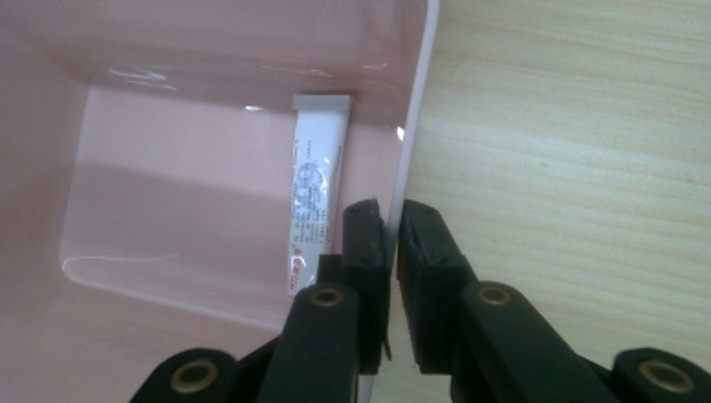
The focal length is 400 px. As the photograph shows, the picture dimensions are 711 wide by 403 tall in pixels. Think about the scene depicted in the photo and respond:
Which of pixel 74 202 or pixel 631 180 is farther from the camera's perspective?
pixel 74 202

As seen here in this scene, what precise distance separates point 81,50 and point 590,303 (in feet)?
1.02

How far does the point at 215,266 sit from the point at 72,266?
9.4 cm

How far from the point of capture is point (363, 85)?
0.22 meters

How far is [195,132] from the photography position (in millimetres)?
233

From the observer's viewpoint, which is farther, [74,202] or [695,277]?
[74,202]

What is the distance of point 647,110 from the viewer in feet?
0.67

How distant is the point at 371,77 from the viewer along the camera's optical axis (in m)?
0.22

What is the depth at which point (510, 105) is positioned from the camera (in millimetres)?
218

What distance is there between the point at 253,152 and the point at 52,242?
137mm

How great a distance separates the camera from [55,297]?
232mm

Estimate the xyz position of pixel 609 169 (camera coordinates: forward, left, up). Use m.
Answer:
(0.207, -0.132, 0.017)

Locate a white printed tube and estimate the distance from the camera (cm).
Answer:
(308, 200), 21.3 cm

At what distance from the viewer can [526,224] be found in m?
0.21

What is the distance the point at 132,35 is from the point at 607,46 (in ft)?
0.84

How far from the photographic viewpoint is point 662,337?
200mm

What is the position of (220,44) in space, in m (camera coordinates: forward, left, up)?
(0.218, 0.074, 0.086)
